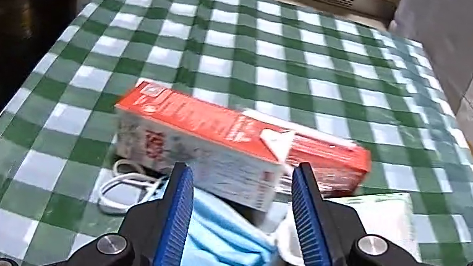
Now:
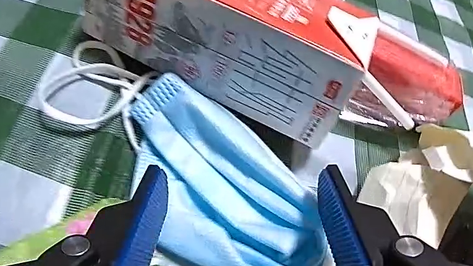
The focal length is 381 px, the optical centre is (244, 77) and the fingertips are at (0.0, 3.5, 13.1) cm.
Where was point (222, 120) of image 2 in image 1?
[208, 200]
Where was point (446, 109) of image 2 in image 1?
[355, 177]
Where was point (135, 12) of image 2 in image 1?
[151, 142]
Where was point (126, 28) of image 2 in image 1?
[146, 151]
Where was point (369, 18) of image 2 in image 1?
[288, 132]
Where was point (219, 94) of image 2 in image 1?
[205, 186]
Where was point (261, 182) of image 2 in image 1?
[232, 230]
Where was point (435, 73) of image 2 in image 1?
[343, 155]
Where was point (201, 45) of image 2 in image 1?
[191, 158]
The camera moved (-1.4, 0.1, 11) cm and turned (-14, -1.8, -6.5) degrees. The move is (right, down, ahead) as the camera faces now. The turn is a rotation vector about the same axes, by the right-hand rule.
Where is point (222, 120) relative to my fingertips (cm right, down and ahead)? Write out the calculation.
In image 1: (208, 200)
Lens distortion: too large to triangulate
Depth ≈ 14.2 cm
Right of the camera = (x - centre x) · depth / focal length = (222 - 244) · 14.2 / 381 = -0.8 cm
Down from the camera = (y - centre y) · depth / focal length = (120 - 77) · 14.2 / 381 = 1.6 cm
Offset = (right, down, depth) - fingertips = (-0.8, 1.6, 14.2) - (0.0, 3.5, 13.1) = (-0.8, -1.9, 1.1) cm
If I closed now, would that point be between the fingertips? no
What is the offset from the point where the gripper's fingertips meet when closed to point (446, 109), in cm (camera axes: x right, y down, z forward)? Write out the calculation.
In image 1: (355, 177)
Lens distortion: too large to triangulate
Depth ≈ 17.3 cm
Right of the camera ≈ 10.2 cm
Down from the camera ≈ 1.6 cm
Offset = (right, down, depth) - fingertips = (10.2, 1.6, 17.3) - (0.0, 3.5, 13.1) = (10.2, -1.9, 4.2) cm
If I closed now, would that point be between the fingertips? no
